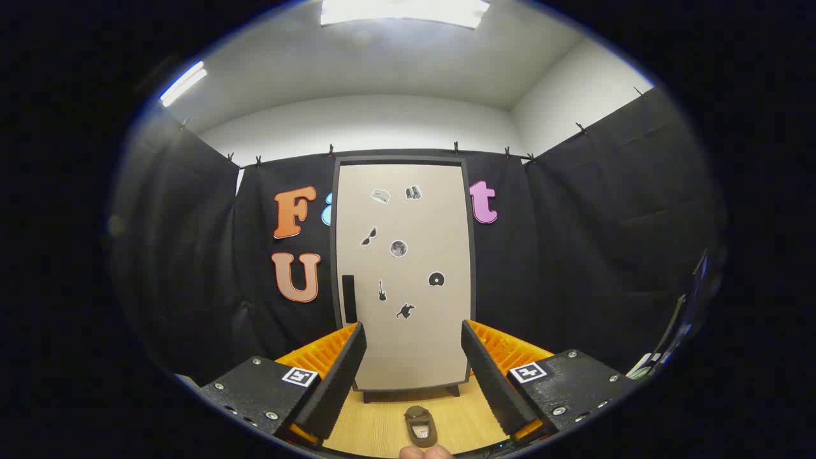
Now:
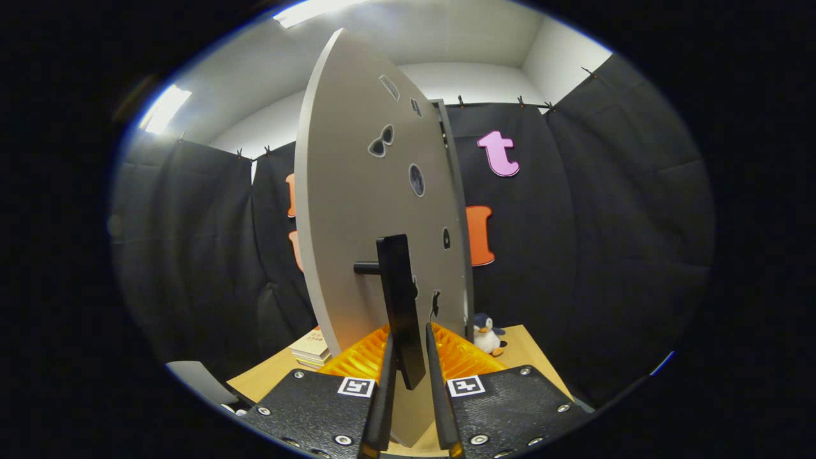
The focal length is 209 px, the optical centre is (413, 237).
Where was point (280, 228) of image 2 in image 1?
[261, 248]
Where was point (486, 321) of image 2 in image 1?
hidden
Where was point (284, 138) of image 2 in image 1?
[275, 151]
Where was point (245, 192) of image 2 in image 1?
[228, 201]
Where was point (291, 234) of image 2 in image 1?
[274, 256]
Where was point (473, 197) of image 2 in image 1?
hidden
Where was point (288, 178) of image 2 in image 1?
[279, 196]
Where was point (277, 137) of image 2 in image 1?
[268, 149]
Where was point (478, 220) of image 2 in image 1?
hidden
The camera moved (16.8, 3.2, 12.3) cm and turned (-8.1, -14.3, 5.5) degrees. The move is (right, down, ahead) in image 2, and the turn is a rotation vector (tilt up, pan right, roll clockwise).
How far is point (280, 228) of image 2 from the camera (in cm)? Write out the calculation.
Match in image 1: (261, 248)
Lens distortion: too large to triangulate
Depth by eye ~ 100.1 cm
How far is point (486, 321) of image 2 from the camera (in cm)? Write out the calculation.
Match in image 1: hidden, so can't triangulate
Depth by eye ~ 60.5 cm
